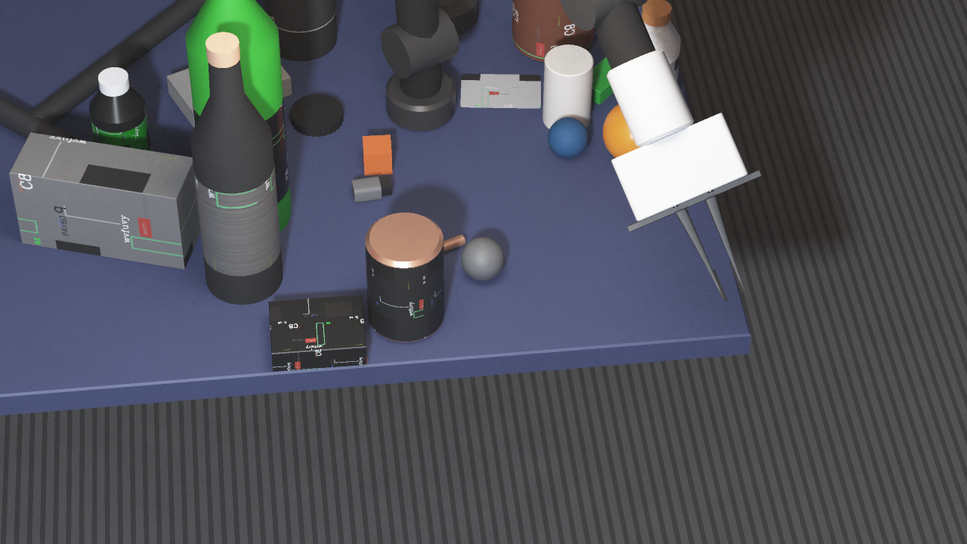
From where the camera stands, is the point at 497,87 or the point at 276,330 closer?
the point at 276,330

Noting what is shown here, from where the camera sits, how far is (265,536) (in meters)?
2.89

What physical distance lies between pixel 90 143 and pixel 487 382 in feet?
2.99

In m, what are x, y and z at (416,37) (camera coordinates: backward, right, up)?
(-2.385, -0.068, 0.240)

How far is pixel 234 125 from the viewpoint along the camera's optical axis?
2.13 metres

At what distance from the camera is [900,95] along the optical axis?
3.48 meters

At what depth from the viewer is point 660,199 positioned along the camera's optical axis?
6.850ft

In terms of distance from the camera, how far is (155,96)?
2.50m

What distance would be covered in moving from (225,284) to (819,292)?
1170mm

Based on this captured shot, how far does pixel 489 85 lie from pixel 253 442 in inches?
27.99

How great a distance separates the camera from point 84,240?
2315 millimetres

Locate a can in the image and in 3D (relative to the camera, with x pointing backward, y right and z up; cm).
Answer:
[405,276], at (-217.8, -7.3, -0.5)

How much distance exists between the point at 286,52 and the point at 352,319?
0.42 m

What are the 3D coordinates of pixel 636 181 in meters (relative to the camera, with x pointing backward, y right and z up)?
(-2.089, 0.137, 0.081)

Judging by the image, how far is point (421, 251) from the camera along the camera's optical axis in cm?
217.8

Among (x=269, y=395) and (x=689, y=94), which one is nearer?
(x=269, y=395)

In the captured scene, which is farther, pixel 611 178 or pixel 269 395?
pixel 269 395

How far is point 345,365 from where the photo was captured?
7.293 feet

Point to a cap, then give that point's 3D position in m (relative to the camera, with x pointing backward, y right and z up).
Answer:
(316, 115), at (-2.460, -0.176, 0.166)
